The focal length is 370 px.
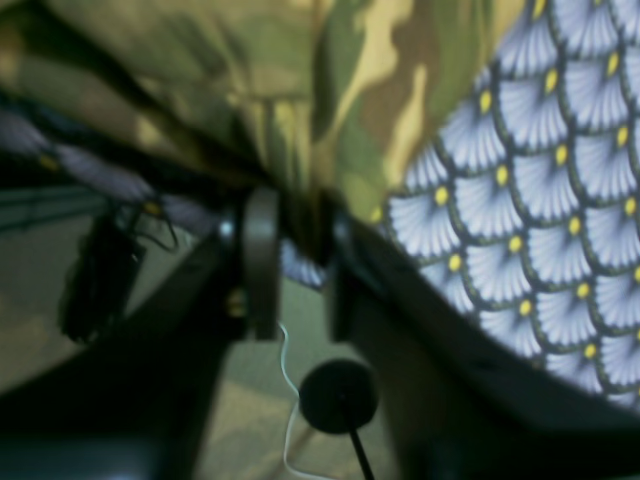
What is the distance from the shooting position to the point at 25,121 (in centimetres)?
11.8

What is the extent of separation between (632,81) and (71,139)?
21.8cm

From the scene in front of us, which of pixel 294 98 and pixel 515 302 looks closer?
pixel 294 98

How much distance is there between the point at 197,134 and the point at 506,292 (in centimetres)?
14.0

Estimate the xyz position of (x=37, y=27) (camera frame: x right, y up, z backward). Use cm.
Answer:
(-8.5, 6.4, -10.4)

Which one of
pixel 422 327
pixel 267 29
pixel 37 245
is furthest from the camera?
pixel 37 245

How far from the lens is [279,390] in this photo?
3.072 ft

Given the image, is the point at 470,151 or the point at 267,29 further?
the point at 470,151

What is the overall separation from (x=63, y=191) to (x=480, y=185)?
1.646 ft

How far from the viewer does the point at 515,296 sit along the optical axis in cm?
16.3

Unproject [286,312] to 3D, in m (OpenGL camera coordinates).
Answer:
(-0.086, -0.182, -0.915)

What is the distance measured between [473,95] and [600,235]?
0.276 feet

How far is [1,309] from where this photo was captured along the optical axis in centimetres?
82.5

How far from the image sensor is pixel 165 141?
0.108 m

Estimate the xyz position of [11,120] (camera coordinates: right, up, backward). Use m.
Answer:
(-0.106, 0.041, -0.118)

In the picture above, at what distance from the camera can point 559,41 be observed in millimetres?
146

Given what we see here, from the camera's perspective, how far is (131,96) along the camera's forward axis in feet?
0.347

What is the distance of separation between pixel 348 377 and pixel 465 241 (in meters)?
0.858

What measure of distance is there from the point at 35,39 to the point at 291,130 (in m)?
0.082

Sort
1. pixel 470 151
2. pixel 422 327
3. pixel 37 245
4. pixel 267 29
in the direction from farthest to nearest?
1. pixel 37 245
2. pixel 470 151
3. pixel 267 29
4. pixel 422 327

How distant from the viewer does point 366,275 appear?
83 mm

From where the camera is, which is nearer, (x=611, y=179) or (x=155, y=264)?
(x=611, y=179)

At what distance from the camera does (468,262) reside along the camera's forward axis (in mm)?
158
